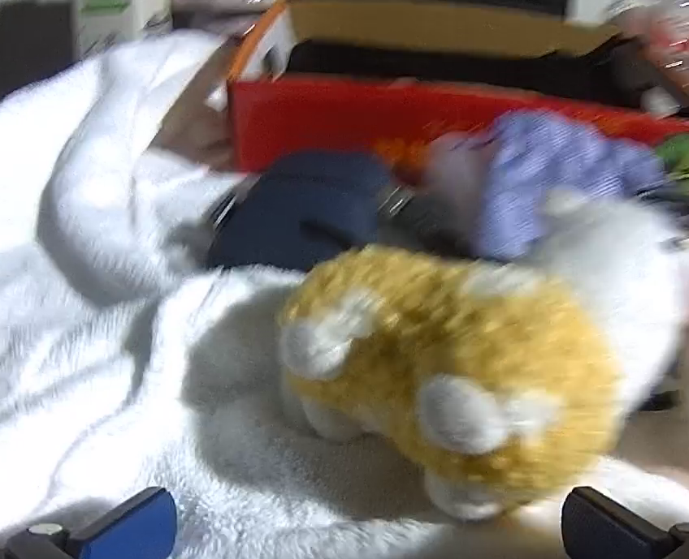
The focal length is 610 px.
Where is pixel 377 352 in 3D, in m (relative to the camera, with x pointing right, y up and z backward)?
(0.008, -0.018, -0.146)

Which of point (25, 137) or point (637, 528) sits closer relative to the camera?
point (637, 528)

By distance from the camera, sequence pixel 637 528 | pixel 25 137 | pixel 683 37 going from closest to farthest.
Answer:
pixel 637 528, pixel 25 137, pixel 683 37

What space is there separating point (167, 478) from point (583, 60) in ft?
1.677

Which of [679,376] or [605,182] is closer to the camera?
[679,376]

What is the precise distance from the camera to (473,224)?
252mm

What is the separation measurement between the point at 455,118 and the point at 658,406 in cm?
20.9

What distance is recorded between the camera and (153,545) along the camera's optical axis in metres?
0.120

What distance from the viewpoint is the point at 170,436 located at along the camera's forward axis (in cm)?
17.6

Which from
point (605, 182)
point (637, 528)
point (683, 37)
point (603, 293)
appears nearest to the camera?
point (637, 528)

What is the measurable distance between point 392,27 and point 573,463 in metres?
0.465

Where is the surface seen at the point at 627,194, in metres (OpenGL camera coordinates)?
(0.135, 0.044, -0.269)

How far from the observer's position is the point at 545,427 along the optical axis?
125 mm

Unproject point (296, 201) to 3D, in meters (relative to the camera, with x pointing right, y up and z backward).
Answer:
(-0.022, 0.036, -0.275)

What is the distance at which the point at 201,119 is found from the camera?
1.348 ft

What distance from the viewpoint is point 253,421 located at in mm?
180

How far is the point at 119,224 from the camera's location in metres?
0.281

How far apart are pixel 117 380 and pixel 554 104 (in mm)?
274

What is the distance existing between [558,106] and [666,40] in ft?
1.214

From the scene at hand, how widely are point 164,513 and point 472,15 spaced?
50.0 cm

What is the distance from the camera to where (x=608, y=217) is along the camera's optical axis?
0.170m

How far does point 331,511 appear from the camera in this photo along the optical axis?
15.9 cm

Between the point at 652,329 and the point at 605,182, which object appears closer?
the point at 652,329
